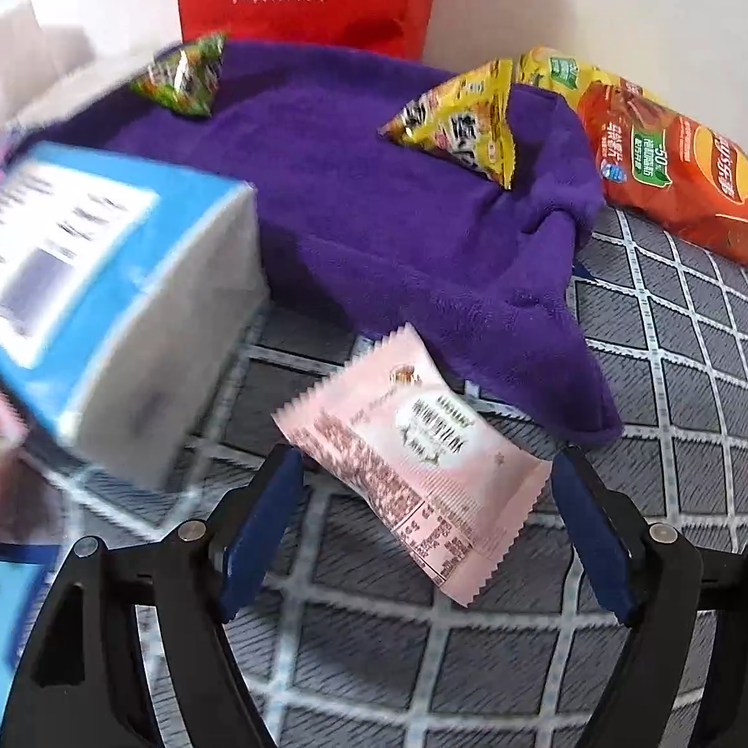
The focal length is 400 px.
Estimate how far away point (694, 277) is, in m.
0.212
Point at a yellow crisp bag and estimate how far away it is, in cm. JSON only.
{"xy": [457, 122], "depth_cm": 19.1}
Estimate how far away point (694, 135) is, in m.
0.210
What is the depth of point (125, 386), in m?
0.076
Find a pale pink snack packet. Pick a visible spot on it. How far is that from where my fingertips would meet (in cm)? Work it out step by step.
Where the fingertips would meet: pixel (431, 456), depth ≈ 12.9 cm
Pale pink snack packet: pixel (385, 424), depth ≈ 11.8 cm
Forward = object depth - fingertip depth = 11.8 - 12.9 = -1.1 cm
Right of the fingertips ≈ -1.4 cm
Down from the fingertips ≈ -1.3 cm
Distance = sqrt(forward^2 + right^2 + down^2) = sqrt((-1.1)^2 + (-1.4)^2 + (-1.3)^2) = 2.2 cm
